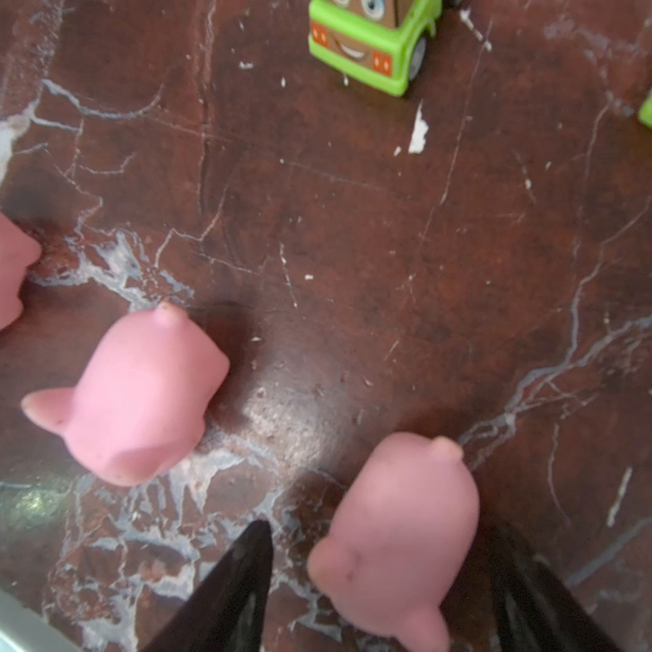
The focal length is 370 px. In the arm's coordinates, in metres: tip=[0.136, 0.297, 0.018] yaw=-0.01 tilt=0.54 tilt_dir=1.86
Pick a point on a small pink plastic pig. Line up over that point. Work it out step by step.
Small pink plastic pig: at (386, 562)
Going straight down, the gripper lands at: (370, 539)
Error right in the image ≈ 0.006 m
Error up in the image ≈ 0.003 m
Image right, in the arm's axes = (cos(yaw), sin(yaw)) = (cos(-0.01), sin(-0.01)) = (1.000, -0.010)
Image up, in the arm's axes = (-sin(yaw), cos(yaw)) = (0.010, 1.000)
Move = error right * image right + error up * image up = 0.006 * (1.000, -0.010) + 0.003 * (0.010, 1.000) = (0.006, 0.003) m
Goal = tip + move = (0.136, 0.297) + (0.006, 0.003) = (0.142, 0.300) m
Length of the move = sqrt(0.006^2 + 0.003^2) = 0.007 m
Lined up before moving (within 0.02 m)? 0.007 < 0.02, so yes
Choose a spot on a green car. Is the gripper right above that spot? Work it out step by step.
Green car: at (368, 37)
Going straight down, the gripper lands at: (370, 539)
Error right in the image ≈ 0.002 m
Error up in the image ≈ 0.117 m
Image right, in the arm's axes = (cos(yaw), sin(yaw)) = (cos(-0.01), sin(-0.01)) = (1.000, -0.010)
Image up, in the arm's axes = (-sin(yaw), cos(yaw)) = (0.010, 1.000)
Move = error right * image right + error up * image up = 0.002 * (1.000, -0.010) + 0.117 * (0.010, 1.000) = (0.003, 0.117) m
Goal = tip + move = (0.136, 0.297) + (0.003, 0.117) = (0.139, 0.414) m
Length of the move = sqrt(0.003^2 + 0.117^2) = 0.117 m
Lined up (within 0.02 m)? 0.117 >= 0.02, so no
